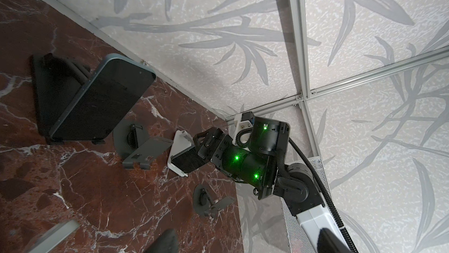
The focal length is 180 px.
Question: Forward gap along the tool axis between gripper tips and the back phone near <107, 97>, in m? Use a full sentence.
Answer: Only counting the approach direction, the back phone near <107, 97> is forward of the fingertip plane by 0.180 m.

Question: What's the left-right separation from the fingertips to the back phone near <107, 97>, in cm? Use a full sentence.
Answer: Measured left/right from the fingertips, the back phone near <107, 97> sits 18.6 cm left.

